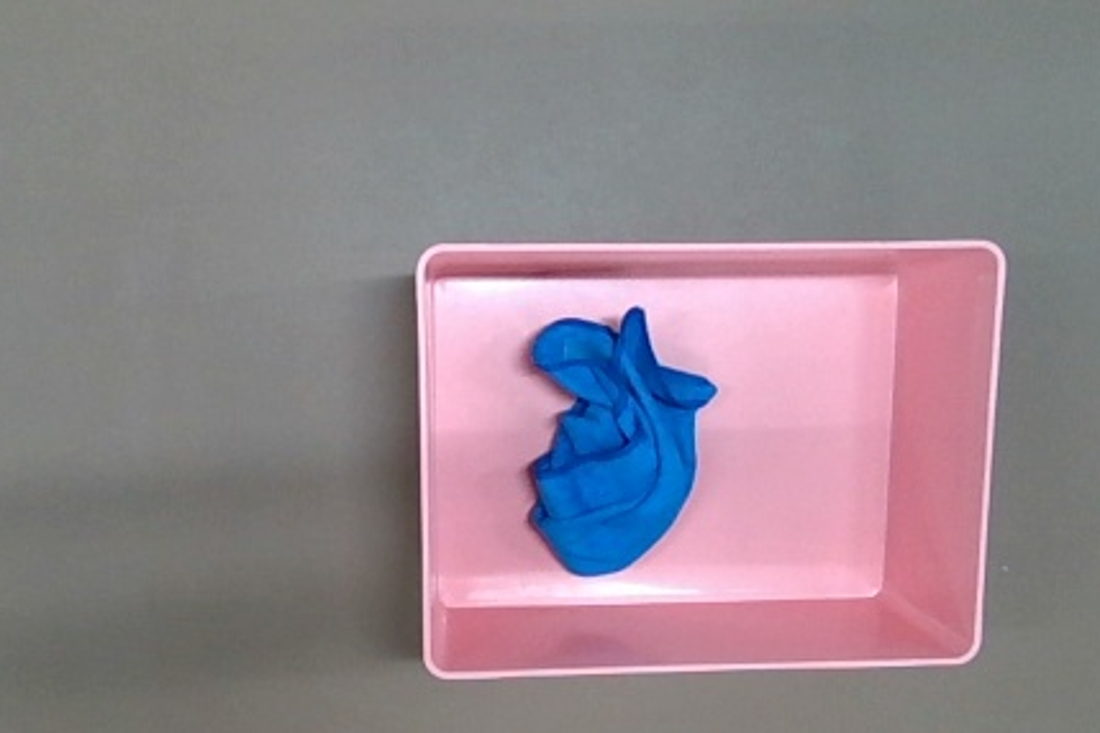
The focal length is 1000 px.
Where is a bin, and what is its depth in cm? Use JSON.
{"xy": [693, 642], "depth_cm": 60.0}
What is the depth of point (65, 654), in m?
0.65
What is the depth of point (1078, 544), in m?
0.66
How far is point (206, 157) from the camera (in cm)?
60.9
